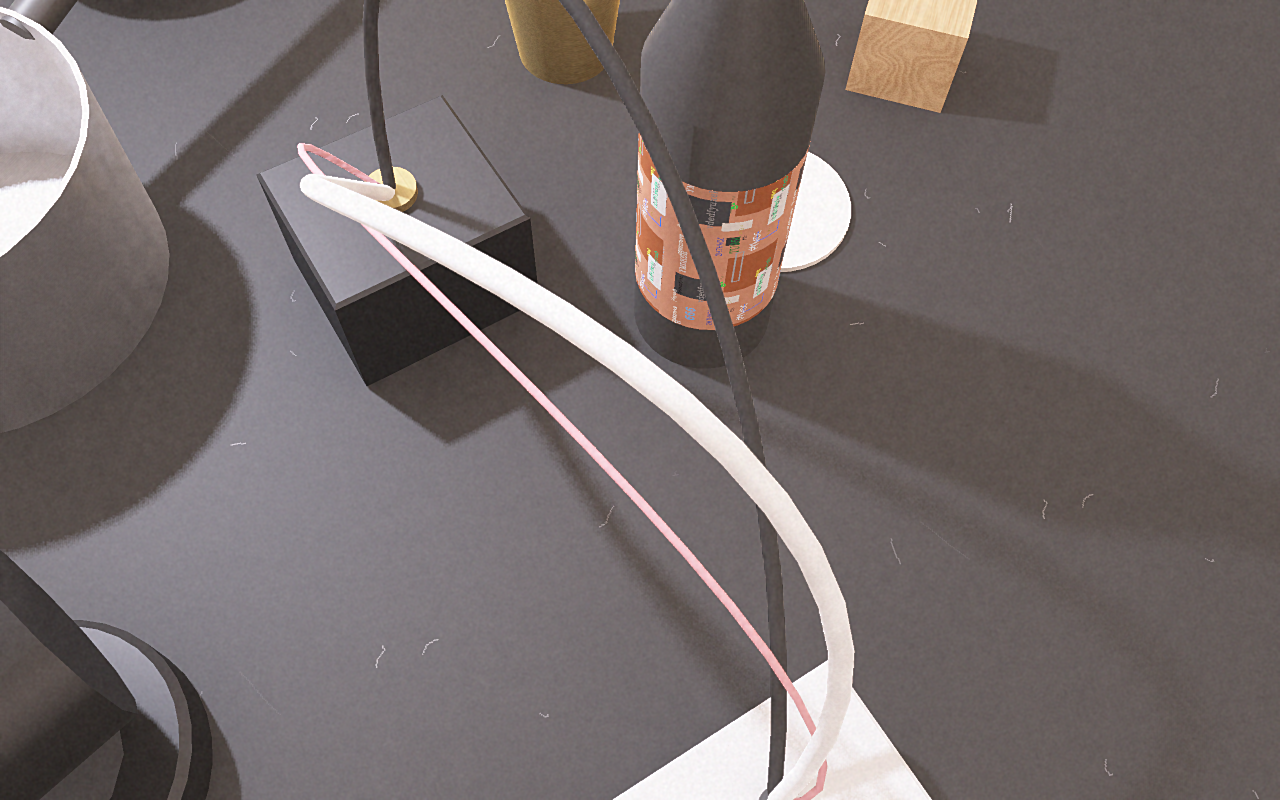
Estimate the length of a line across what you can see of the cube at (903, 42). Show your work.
True size ≈ 6.1 cm
Opposite edges: (860, 32), (960, 57)
Size in pixels = √((960 - 860)² + (57 - 32)²) = 103 px
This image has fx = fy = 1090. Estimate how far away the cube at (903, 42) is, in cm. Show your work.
Depth = focal length · true size / size in pixels = 1090 · 6.1 / 103 = 64.6 cm
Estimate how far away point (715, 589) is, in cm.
37.7
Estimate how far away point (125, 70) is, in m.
0.688
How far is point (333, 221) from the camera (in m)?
0.538
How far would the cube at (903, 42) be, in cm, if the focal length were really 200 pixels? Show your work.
Depth = focal length · true size / size in pixels = 200 · 6.1 / 103 = 11.8 cm
